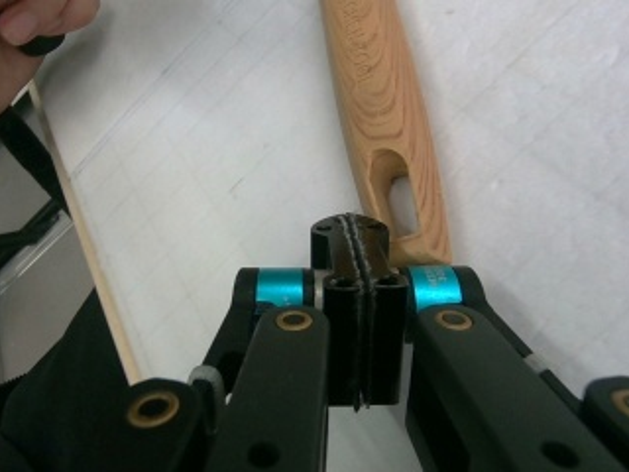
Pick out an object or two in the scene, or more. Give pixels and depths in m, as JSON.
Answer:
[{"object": "handle", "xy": [384, 109], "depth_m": 0.116}]

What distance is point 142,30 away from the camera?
21.3 centimetres

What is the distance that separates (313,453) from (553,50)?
114mm

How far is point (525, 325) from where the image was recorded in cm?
9.1

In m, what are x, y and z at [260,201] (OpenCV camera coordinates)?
(-0.017, -0.011, 0.136)

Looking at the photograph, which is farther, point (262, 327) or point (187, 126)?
point (187, 126)

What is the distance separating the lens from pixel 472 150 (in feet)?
0.362

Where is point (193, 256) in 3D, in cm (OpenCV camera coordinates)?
(-4.0, 0.7, 14.1)

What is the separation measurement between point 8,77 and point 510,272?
243 millimetres

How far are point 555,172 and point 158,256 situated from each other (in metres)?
0.123

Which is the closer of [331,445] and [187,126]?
[331,445]

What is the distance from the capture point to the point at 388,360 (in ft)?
0.246

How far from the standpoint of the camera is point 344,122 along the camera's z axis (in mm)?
124

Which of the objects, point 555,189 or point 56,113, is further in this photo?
point 56,113

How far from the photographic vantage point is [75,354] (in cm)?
24.9

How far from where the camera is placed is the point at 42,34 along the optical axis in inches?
7.68

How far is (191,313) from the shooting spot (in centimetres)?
13.2

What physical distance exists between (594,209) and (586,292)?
0.73 inches
